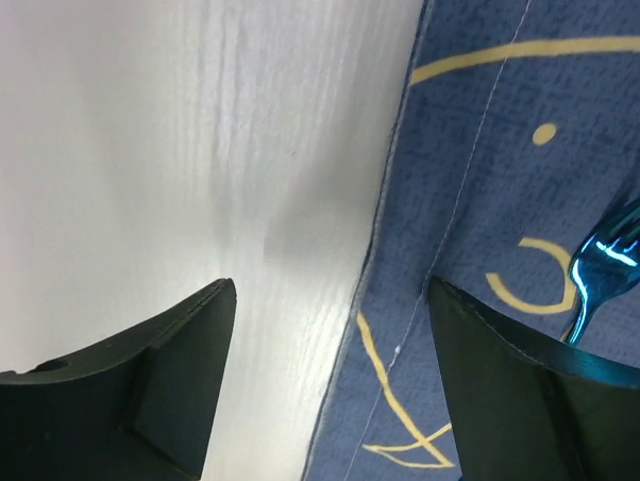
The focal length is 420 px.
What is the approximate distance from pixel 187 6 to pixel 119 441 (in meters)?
0.11

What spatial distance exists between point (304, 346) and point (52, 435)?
5.39 inches

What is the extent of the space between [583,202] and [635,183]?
14mm

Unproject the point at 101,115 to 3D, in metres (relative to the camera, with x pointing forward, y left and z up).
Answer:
(0.145, 0.077, 0.044)

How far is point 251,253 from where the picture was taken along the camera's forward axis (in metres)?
0.17

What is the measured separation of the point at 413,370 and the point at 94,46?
0.563 feet

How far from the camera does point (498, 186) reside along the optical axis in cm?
12.9

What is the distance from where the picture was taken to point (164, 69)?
13.2 centimetres

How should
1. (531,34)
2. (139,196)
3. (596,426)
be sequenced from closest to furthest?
(596,426), (531,34), (139,196)

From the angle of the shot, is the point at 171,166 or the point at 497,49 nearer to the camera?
the point at 497,49

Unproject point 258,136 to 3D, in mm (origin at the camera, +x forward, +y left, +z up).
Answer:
(138, 20, 34)

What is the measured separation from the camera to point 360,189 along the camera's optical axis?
141mm

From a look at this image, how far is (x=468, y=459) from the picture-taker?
0.11 metres

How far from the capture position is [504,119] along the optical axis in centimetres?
11.7

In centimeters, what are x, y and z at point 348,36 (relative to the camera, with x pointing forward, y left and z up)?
(11.6, -0.8, 5.7)

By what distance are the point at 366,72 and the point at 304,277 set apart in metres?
0.08

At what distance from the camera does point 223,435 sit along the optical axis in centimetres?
24.6

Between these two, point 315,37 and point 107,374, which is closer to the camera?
point 107,374

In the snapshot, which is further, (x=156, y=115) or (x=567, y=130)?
(x=156, y=115)

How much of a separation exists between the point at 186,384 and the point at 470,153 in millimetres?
102

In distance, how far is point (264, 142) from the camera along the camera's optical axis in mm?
138

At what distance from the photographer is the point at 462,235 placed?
0.459ft

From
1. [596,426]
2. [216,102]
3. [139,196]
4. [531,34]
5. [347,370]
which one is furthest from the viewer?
[347,370]
